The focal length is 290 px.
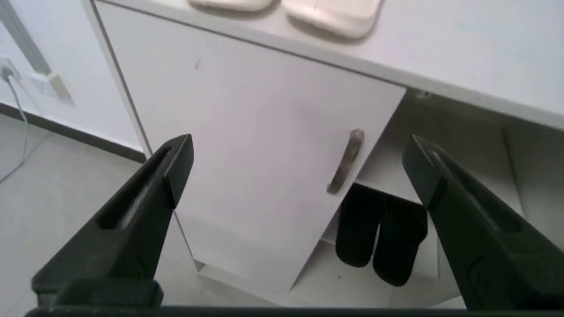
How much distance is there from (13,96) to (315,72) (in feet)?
4.026

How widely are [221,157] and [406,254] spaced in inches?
17.91

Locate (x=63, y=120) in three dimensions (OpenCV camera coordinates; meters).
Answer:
(-0.778, -0.126, 1.009)

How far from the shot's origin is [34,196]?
95.6 centimetres

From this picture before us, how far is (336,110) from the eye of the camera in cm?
26.5

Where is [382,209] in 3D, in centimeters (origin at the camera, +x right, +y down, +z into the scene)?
(22.0, 11.9, 63.8)

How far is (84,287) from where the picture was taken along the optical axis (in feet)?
0.193

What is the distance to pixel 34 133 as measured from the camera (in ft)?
3.509

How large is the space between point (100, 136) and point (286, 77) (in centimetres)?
99.9

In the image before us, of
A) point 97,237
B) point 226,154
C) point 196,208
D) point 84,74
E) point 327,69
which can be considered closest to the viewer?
point 97,237

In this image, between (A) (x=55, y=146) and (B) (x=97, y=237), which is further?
(A) (x=55, y=146)

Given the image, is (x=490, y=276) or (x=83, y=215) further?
(x=83, y=215)

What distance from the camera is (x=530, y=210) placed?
0.402 metres

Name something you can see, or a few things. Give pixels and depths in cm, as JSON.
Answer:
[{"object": "handle", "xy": [345, 161], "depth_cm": 29.7}]

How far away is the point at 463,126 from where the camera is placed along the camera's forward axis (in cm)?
53.9

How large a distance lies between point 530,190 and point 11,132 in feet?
5.011

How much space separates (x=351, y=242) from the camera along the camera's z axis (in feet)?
1.993

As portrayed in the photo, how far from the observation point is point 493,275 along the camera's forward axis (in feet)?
0.243
